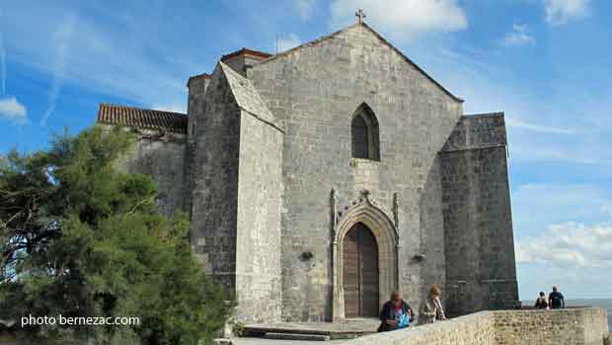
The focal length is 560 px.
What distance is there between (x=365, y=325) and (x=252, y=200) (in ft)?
14.1

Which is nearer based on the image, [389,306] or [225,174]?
[389,306]

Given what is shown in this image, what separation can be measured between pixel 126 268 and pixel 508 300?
11946 mm

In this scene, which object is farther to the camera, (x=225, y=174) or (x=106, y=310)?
(x=225, y=174)

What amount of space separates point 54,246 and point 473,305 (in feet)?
40.9

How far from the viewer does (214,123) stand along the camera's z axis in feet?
47.3

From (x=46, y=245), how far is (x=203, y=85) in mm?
7884

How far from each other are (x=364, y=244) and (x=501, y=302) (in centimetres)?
440

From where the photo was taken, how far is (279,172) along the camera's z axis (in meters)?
15.5

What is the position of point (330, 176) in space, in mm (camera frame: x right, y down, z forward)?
(703, 129, 16328)

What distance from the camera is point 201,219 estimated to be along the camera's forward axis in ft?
45.6

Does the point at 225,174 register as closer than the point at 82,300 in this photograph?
No

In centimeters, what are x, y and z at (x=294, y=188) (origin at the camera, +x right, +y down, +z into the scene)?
(-32, 46, 1575)

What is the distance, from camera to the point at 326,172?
1630cm

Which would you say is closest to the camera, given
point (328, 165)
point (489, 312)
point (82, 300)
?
point (82, 300)

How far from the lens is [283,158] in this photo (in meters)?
15.7

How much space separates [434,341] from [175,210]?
335 inches

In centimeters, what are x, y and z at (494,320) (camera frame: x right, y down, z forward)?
(461, 364, 1378)

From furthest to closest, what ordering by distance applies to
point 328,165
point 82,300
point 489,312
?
point 328,165 > point 489,312 > point 82,300

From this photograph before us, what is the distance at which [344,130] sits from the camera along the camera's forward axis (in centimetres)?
1688

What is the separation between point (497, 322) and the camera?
13906 millimetres

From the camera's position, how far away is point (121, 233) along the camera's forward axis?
30.1ft

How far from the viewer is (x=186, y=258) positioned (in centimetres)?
999
